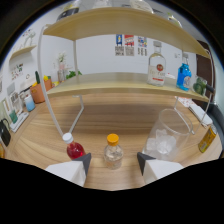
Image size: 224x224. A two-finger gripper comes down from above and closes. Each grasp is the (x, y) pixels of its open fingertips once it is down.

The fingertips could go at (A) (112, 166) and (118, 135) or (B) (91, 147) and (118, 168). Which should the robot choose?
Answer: A

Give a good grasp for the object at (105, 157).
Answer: [[101, 150], [125, 150]]

